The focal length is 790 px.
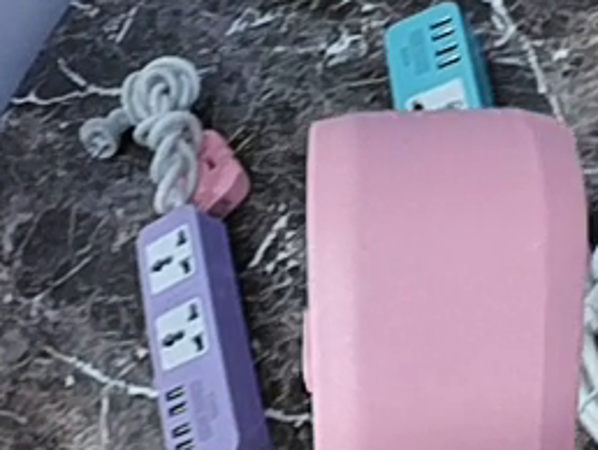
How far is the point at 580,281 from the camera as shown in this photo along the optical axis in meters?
0.08

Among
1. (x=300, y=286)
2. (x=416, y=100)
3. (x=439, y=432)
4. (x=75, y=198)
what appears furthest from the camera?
(x=75, y=198)

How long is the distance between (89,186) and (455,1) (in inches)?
12.66

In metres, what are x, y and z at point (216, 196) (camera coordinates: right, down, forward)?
(-0.053, -0.018, 0.512)

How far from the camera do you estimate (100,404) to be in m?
0.52

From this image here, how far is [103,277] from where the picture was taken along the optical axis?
56.9cm

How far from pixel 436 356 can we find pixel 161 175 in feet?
1.44

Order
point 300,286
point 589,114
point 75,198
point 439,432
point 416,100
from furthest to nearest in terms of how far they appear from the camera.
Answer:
1. point 75,198
2. point 300,286
3. point 416,100
4. point 589,114
5. point 439,432

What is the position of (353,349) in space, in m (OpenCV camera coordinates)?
(0.006, 0.013, 0.084)

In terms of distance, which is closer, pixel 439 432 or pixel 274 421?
pixel 439 432

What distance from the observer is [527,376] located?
0.08 m

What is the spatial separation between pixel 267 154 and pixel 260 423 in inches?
7.17

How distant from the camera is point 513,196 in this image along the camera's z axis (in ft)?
0.27

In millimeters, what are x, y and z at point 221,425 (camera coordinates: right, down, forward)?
(-43, 105, 412)

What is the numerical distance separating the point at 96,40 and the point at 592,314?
55.9cm

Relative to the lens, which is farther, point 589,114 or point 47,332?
point 47,332

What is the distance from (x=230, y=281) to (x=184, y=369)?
0.209 ft

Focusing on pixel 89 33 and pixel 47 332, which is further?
pixel 89 33

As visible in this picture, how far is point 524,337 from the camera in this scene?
0.08 metres

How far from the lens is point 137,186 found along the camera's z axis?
589mm

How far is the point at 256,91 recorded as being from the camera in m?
0.56

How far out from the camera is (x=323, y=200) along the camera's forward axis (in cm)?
8.6
